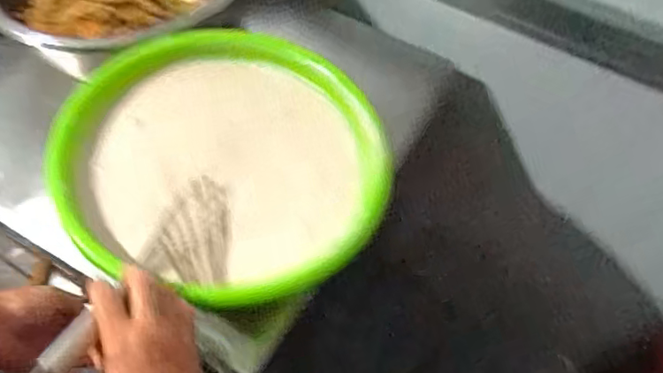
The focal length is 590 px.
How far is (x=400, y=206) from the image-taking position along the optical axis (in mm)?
1083

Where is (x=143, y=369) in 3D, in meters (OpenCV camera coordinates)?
(-0.142, 0.139, 0.420)

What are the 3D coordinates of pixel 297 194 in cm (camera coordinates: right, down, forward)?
(-4.5, 1.1, 73.0)

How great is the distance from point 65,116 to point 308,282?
39.0 centimetres

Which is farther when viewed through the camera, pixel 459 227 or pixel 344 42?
pixel 459 227

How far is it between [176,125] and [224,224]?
0.545 feet

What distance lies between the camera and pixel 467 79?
972 millimetres

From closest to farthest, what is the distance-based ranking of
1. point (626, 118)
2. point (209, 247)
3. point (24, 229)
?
1. point (209, 247)
2. point (24, 229)
3. point (626, 118)

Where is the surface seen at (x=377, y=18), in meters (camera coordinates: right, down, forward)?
(0.063, -0.257, 0.976)

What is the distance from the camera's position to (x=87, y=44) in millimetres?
725

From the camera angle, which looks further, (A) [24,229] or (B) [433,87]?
(B) [433,87]

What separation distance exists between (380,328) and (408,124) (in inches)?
15.49

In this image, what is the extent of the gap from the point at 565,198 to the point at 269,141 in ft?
1.807

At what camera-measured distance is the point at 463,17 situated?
0.917 metres

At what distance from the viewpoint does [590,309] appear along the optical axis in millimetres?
1100

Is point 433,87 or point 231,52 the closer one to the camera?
point 231,52

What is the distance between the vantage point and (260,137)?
73.4cm

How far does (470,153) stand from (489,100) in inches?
3.72

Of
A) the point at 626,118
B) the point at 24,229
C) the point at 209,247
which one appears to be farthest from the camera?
the point at 626,118

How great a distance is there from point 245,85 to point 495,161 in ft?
1.588

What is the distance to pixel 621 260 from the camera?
1.048m

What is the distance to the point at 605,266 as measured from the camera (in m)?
1.062

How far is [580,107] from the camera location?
0.942 meters
